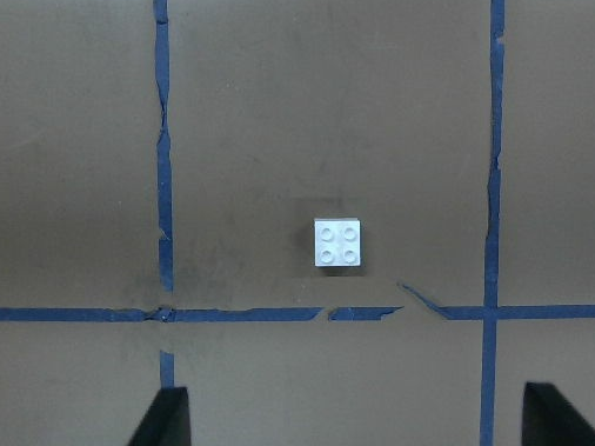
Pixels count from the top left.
How far apart, point to point, are the surface at (106,406) and the surface at (99,91) (millimetres)? Just the number.
=> 231
Roughly how far is the surface at (485,100) from the surface at (458,438) in the actual scene (millimetres)? Just the number.
=> 251
From where this photo was taken, how far away is the surface at (458,438) (millimetres)? Just the number.
=> 414
Give an estimate of the distance between the surface at (541,371) and the surface at (29,297). Measure in millimetres. Just the number.
=> 381
Depth reading at the surface at (485,100) (millimetres)? Just the number.
=> 387
What is the depth value of the surface at (29,297) (millimetres)? Just the number.
=> 408
What's the distance to the surface at (99,91) from the camera position (millimetres)? Just the number.
=> 391
